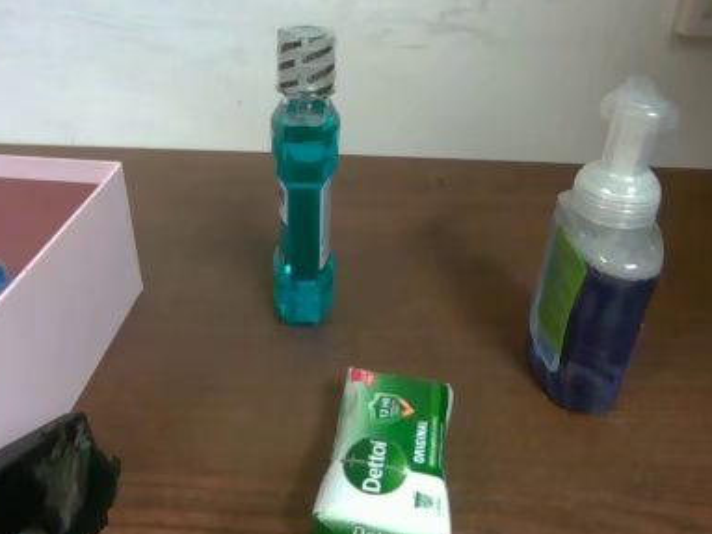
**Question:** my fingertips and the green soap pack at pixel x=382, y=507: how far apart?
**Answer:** 16.7 cm

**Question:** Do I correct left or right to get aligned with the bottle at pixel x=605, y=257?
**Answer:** right

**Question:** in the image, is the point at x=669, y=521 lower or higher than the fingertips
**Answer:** lower

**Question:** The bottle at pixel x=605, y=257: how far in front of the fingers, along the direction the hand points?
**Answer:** 19.0 cm

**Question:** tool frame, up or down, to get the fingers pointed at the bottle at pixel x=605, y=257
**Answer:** down

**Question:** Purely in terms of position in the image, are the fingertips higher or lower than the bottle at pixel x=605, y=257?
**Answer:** lower

